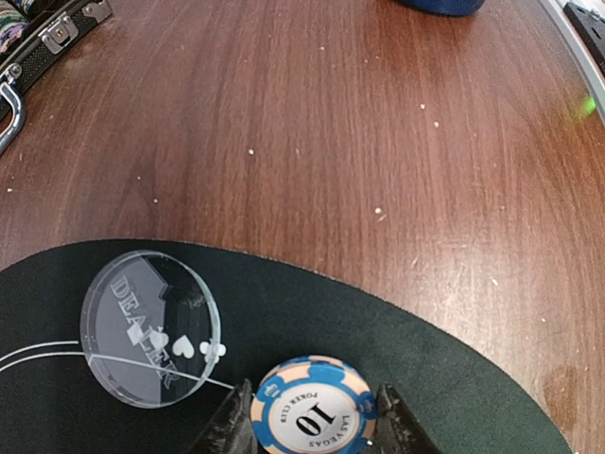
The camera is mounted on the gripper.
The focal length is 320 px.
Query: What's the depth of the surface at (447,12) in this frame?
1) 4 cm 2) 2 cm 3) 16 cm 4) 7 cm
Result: 3)
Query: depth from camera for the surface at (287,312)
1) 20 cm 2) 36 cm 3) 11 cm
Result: 3)
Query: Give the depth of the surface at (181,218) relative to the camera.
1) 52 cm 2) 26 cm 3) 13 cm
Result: 3)
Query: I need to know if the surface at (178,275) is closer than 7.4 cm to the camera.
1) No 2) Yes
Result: 1)
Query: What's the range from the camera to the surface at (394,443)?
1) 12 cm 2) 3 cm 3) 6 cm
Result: 3)
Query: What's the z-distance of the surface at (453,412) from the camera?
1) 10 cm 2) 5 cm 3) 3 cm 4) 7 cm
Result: 1)
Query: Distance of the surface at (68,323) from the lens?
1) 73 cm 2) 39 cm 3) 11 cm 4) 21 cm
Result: 3)
